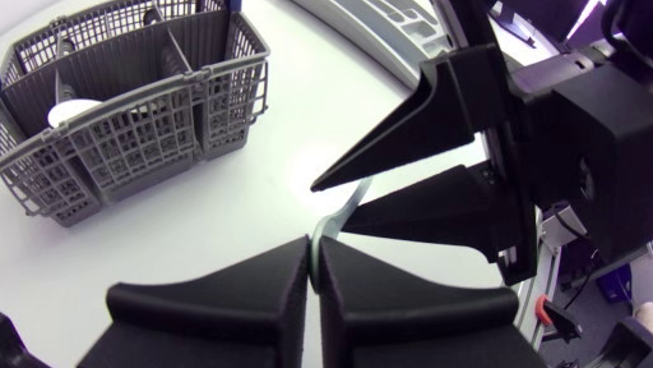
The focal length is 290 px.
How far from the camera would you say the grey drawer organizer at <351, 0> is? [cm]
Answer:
45.7 cm
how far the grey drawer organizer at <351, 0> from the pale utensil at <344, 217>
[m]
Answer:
0.481 m
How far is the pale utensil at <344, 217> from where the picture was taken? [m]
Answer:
0.132 m
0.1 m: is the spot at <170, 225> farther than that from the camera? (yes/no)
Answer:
Yes
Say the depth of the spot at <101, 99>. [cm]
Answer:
18.2 cm
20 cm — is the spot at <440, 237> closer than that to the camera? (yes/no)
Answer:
Yes
